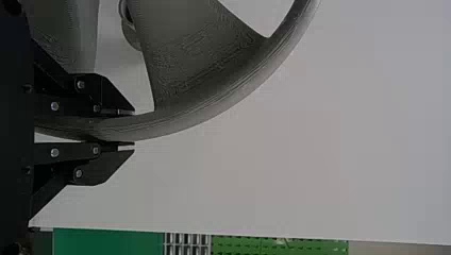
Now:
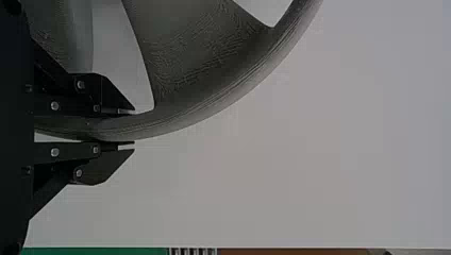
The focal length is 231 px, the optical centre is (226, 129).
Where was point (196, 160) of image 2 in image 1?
[192, 180]
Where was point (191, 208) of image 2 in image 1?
[187, 215]
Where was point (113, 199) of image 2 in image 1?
[130, 206]
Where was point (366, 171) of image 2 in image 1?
[314, 192]
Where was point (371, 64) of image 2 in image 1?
[315, 117]
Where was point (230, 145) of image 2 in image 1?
[217, 169]
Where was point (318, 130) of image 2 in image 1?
[279, 161]
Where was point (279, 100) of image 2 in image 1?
[251, 139]
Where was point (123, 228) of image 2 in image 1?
[136, 229]
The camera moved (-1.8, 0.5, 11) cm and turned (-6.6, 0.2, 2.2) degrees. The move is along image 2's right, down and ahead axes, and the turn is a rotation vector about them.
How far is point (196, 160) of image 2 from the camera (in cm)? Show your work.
Match in image 1: (192, 180)
Lens distortion: small
With the camera's turn undone = (192, 180) rotated by (6.6, -0.2, -2.2) degrees = (193, 154)
Shift in y = 154 - 160 = -6 px, too small to triangulate
Depth by eye: about 25.5 cm
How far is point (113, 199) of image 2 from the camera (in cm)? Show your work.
Match in image 1: (130, 206)
Lens distortion: small
With the camera's turn undone = (130, 206) rotated by (6.6, -0.2, -2.2) degrees = (135, 181)
Shift in x = 135 - 113 = 22 px
Pixels from centre = 135 - 226 = -91 px
Depth = (focal length * move right - pixels from centre * move ahead) / shift = (231 * (-1.8) - (-91) * 11) / 22 = (-415.8 - (-1001)) / 22 = 585.2 / 22 = 26.6 cm
